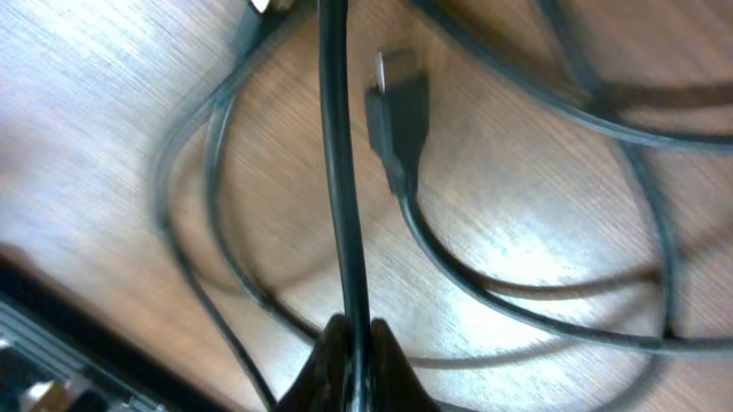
true width of the small plug @ [397, 98] (cm): 2.1
real length of the small plug @ [397, 98] (cm): 5.1
the small plug @ [397, 98] camera range (cm): 12.2
